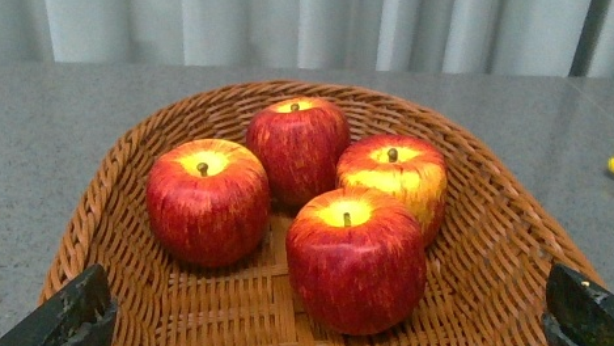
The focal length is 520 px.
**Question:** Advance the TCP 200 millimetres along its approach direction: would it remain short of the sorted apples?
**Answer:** No

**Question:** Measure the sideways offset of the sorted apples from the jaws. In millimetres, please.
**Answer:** Taken left-right from the claw, the sorted apples is located 29 millimetres right.

